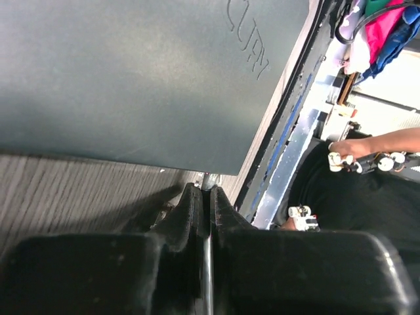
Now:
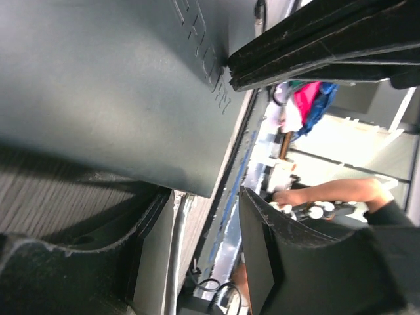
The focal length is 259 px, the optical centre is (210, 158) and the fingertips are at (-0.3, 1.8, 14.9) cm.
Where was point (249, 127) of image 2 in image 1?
[304, 70]
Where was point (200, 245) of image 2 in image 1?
[242, 194]
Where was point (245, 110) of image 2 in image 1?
[301, 51]
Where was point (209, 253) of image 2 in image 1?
[252, 201]
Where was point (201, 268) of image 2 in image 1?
[242, 214]
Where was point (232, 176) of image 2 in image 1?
[280, 126]
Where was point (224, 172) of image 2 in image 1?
[271, 122]
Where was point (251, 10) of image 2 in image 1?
out of view
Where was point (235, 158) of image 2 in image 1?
[286, 106]
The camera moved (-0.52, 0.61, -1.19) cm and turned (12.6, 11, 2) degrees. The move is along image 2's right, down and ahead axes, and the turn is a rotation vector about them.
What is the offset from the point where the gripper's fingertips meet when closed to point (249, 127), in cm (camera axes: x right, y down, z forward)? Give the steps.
In image 1: (304, 70)
Lens distortion: small
With the camera's turn undone = (304, 70) rotated by (-12.6, -11, -2) degrees = (246, 131)
Parallax in y = 131 - 127 = 4 px, too small to triangulate
Depth ~ 36.3 cm
Right of the camera = (x - centre x) * depth / focal length = (249 - 210) * 36.3 / 259 = 5.5 cm
Down from the camera = (y - centre y) * depth / focal length = (127 - 158) * 36.3 / 259 = -4.3 cm
From the fingertips = (right, down, depth) - fingertips = (5.5, -4.3, 36.3) - (-0.3, 1.8, 14.9) = (5.8, -6.1, 21.4) cm
If I closed now, would that point be between the fingertips? no
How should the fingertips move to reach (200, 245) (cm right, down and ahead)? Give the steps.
In image 1: (242, 194)
Lens distortion: small
With the camera's turn undone = (242, 194) rotated by (-12.6, -11, -2) degrees = (195, 254)
Parallax in y = 254 - 245 = 9 px, too small to triangulate
Depth ~ 31.6 cm
Right of the camera = (x - centre x) * depth / focal length = (200 - 210) * 31.6 / 259 = -1.2 cm
Down from the camera = (y - centre y) * depth / focal length = (245 - 158) * 31.6 / 259 = 10.6 cm
From the fingertips = (right, down, depth) - fingertips = (-1.2, 10.6, 31.6) - (-0.3, 1.8, 14.9) = (-0.9, 8.8, 16.7) cm
If I closed now, would that point be between the fingertips? no
